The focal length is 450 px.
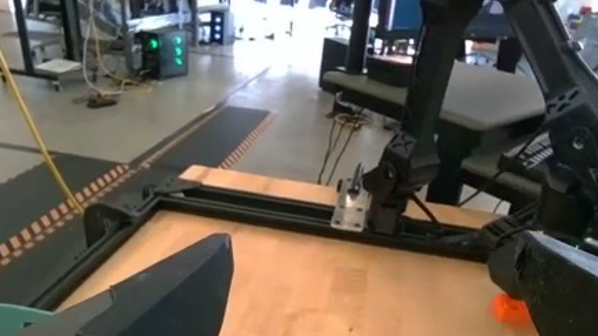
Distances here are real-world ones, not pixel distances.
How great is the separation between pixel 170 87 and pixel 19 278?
3077mm

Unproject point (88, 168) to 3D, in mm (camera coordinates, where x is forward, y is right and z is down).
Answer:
(2788, -1266, 6)

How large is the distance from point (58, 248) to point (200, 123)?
1.854 meters

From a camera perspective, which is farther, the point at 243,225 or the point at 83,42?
the point at 83,42

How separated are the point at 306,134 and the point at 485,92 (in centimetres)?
263.5

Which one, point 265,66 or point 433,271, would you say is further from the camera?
point 265,66

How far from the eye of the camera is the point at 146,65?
4.914 metres

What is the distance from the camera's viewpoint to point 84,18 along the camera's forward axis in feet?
15.628

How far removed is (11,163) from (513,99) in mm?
2771

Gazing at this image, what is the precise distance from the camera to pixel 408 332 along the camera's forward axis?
0.516 metres

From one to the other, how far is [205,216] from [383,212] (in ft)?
0.926

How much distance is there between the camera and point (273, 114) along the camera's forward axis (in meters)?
4.064

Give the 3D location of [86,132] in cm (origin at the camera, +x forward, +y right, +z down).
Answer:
(329.4, -151.2, -24.8)

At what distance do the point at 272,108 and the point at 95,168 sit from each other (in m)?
1.873

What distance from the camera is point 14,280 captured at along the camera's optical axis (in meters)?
1.793

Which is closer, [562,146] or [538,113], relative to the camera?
[562,146]

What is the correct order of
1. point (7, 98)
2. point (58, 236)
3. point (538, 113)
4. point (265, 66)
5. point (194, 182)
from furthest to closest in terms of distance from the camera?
point (265, 66) > point (7, 98) > point (58, 236) > point (538, 113) > point (194, 182)

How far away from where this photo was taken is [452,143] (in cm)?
90.1

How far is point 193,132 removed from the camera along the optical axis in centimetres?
348.5

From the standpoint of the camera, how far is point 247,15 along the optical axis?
5788mm

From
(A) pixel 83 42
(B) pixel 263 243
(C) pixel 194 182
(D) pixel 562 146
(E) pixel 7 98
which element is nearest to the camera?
(D) pixel 562 146

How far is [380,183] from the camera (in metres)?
0.663

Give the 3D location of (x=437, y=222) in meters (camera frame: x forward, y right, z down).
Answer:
(0.718, 0.228, 0.090)
